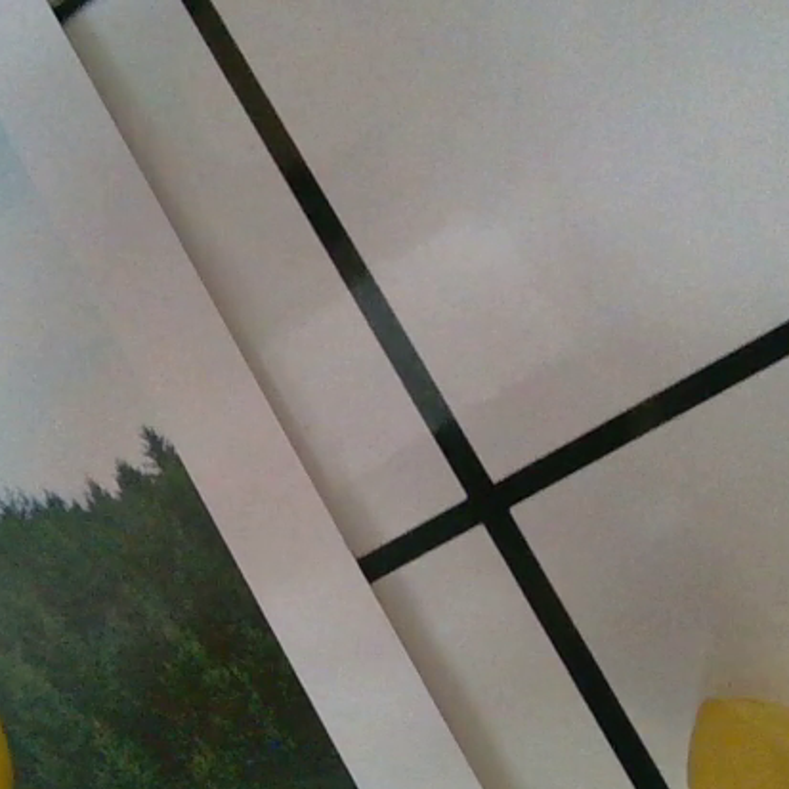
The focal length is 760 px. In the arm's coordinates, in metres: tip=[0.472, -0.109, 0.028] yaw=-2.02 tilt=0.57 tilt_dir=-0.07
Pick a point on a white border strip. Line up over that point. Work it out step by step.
White border strip: at (419, 788)
Going straight down, the gripper lands at: (365, 718)
Gap right in the image ≈ 0.008 m
Gap up in the image ≈ -0.010 m
Image right, in the arm's axes = (cos(yaw), sin(yaw)) = (cos(-2.02), sin(-2.02)) = (-0.434, -0.901)
Image up, in the arm's axes = (-sin(yaw), cos(yaw)) = (0.901, -0.434)
Move = gap right × image right + gap up × image up = 0.008 × (-0.434, -0.901) + (-0.010) × (0.901, -0.434) = (-0.012, -0.003) m
Target = tip + move = (0.472, -0.109) + (-0.012, -0.003) = (0.460, -0.112) m
Length of the move = √((-0.012)² + (-0.003)²) = 0.012 m
Already lined up (within 0.02 m)? 0.012 < 0.02, so yes
